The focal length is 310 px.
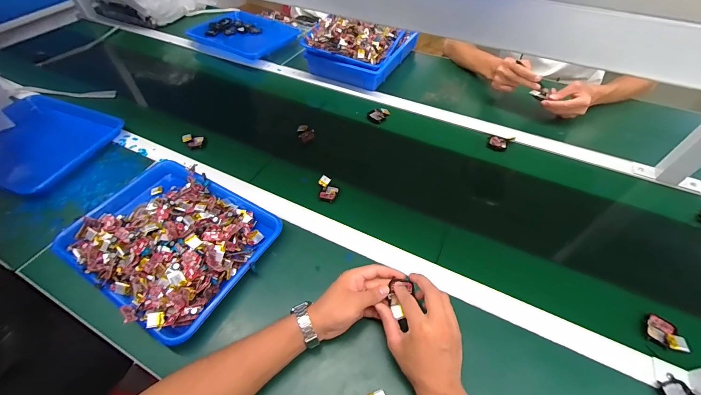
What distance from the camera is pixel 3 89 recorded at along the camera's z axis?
784 millimetres

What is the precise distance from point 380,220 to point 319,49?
50.6 centimetres

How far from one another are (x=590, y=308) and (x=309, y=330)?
0.45 m

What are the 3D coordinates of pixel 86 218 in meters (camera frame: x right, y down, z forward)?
(-0.467, 0.037, 0.542)

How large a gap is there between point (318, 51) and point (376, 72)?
0.560ft

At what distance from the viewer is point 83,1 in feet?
3.55

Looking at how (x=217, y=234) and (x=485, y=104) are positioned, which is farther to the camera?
(x=485, y=104)

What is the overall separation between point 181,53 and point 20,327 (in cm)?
105.8

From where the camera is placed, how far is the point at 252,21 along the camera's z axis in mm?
1072

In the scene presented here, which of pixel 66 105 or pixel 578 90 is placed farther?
pixel 66 105

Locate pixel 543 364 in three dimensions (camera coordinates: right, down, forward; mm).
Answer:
(267, 230, 422)

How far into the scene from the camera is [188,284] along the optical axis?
0.46 m

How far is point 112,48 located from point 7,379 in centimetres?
108.8

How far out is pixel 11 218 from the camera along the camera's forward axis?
0.56 m

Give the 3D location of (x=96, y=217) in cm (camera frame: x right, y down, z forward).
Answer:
(-46.1, 3.6, 55.5)

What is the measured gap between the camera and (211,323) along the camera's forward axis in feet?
1.50

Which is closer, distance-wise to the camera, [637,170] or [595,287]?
[595,287]

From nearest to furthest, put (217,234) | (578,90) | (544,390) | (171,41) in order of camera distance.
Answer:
(544,390) → (217,234) → (578,90) → (171,41)

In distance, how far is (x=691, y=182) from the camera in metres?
0.62

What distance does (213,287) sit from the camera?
1.564 feet

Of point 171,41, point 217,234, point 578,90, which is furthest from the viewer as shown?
point 171,41

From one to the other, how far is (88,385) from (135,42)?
1.12 m

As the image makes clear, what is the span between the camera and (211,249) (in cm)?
48.8
